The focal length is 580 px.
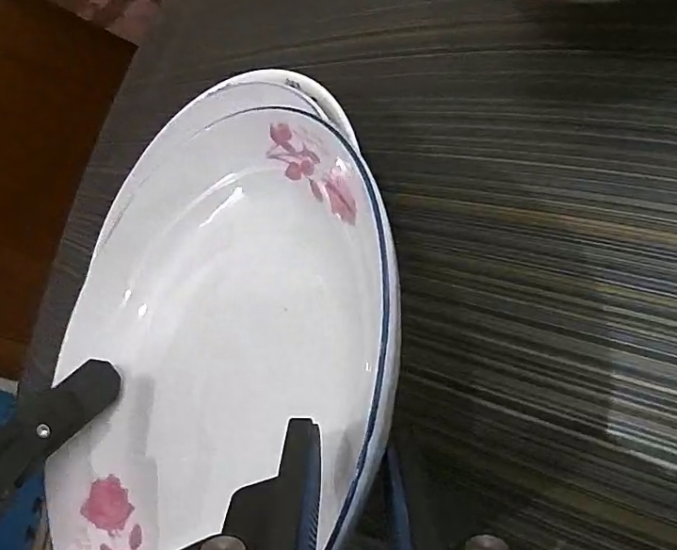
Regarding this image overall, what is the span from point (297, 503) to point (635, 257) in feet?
0.399

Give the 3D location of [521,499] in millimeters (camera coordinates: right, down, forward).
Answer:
(52, 64, 152)

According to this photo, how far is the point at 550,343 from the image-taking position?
161mm

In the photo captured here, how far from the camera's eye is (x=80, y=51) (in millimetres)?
836

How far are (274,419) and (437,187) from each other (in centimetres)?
10.4

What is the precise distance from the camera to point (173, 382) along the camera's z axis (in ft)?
0.581

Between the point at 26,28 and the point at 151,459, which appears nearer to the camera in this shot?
the point at 151,459

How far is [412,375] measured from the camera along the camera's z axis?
0.189m

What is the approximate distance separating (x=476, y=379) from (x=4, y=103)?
0.887 meters

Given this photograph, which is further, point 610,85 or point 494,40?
point 494,40

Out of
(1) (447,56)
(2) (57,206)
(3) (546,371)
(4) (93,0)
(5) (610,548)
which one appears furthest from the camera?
(2) (57,206)

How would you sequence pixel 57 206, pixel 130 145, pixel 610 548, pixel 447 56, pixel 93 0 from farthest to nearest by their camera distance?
1. pixel 57 206
2. pixel 93 0
3. pixel 130 145
4. pixel 447 56
5. pixel 610 548

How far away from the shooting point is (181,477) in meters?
0.160

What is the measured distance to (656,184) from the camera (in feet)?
0.497

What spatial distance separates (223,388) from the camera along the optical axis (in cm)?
16.0

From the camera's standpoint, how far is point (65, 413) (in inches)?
7.27

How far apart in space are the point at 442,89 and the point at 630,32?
0.076 m

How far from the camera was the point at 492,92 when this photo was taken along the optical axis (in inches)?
7.82

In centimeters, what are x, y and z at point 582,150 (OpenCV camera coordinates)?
(7.7, -4.0, 17.0)

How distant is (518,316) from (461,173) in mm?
57

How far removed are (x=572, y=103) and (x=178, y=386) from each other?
15.7cm

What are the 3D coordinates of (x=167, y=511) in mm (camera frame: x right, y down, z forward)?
(-51, 70, 158)

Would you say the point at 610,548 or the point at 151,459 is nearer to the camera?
the point at 610,548
